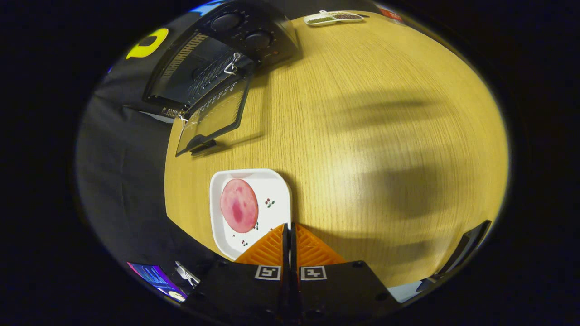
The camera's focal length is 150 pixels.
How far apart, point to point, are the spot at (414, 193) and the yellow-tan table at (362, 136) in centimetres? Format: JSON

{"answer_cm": 8.4}

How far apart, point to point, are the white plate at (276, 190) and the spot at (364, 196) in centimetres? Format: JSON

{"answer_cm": 9.7}

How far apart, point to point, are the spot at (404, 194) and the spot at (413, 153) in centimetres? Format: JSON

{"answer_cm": 4.6}

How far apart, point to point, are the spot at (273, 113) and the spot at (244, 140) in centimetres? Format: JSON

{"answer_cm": 6.8}

